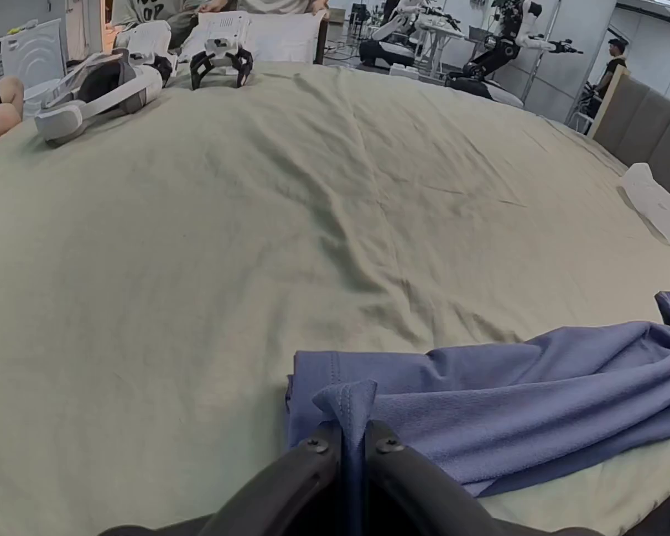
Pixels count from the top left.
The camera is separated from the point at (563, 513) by 116 millimetres.
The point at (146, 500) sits 107 millimetres from the camera.
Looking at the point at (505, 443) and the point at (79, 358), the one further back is the point at (79, 358).
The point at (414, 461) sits 72 millimetres from the camera.
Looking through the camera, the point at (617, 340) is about 172 millimetres away.
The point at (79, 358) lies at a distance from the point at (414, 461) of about 203 millimetres.
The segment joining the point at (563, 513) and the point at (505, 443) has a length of 83 millimetres.
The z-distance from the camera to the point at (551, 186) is 445 millimetres.
